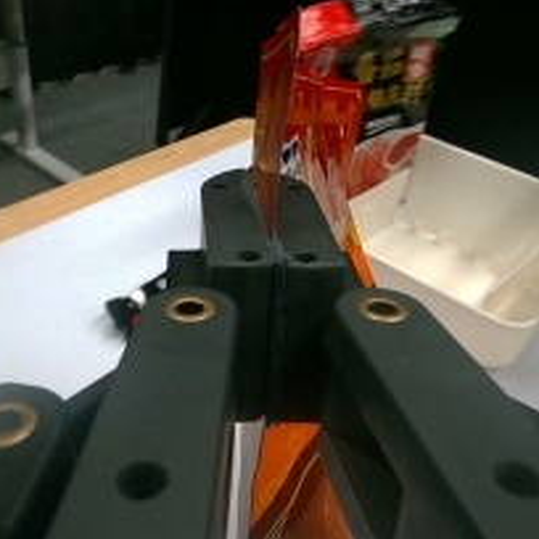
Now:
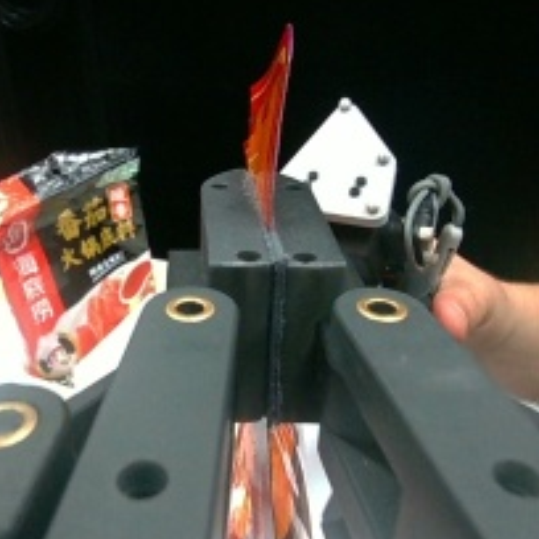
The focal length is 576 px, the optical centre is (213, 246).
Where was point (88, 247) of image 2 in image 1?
[375, 97]
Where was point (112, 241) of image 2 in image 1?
[396, 101]
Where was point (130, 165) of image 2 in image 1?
[449, 22]
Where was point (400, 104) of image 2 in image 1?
out of view
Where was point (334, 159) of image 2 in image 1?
out of view
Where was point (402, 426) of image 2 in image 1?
on the gripper
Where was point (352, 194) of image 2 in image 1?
out of view
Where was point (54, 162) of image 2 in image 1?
out of view
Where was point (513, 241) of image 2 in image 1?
out of view
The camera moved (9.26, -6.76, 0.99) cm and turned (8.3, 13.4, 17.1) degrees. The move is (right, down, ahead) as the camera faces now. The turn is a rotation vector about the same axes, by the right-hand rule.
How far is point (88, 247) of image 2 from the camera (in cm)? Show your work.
Same point in image 1: (375, 97)
Lens distortion: small
With the camera's turn undone = (375, 97) rotated by (-8.3, -13.4, -17.1) degrees = (200, 167)
Disparity in x = 200 − 88 = 112 px
Pixels from centre = 200 − 213 = -13 px
Depth = (focal length × move right − pixels from centre × move ahead) ÷ disparity = (576 × 9.26 − (-13) × 0.99) ÷ 112 = (5333.76 − (-12.87)) ÷ 112 = 5346.63 ÷ 112 = 47.7 cm
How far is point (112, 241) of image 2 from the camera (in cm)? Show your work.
Same point in image 1: (396, 101)
Lens distortion: small
With the camera's turn undone = (396, 101) rotated by (-8.3, -13.4, -17.1) degrees = (219, 165)
Disparity in x = 219 − 112 = 107 px
Pixels from centre = 219 − 213 = 6 px
Depth = (focal length × move right − pixels from centre × move ahead) ÷ disparity = (576 × 9.26 − 6 × 0.99) ÷ 107 = (5333.76 − 5.94) ÷ 107 = 5327.82 ÷ 107 = 49.8 cm
